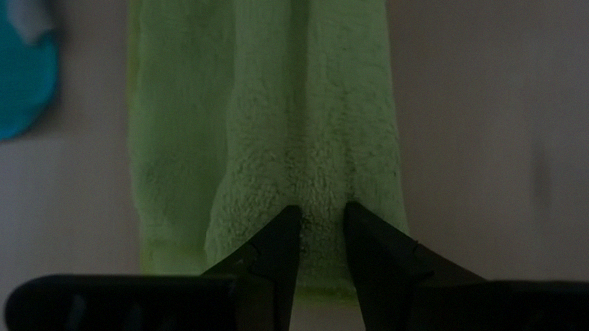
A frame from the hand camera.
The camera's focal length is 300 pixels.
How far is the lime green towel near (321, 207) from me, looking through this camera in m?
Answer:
Depth: 0.104 m.
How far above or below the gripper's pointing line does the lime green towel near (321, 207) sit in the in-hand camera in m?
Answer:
Shift 0.007 m up to line up.
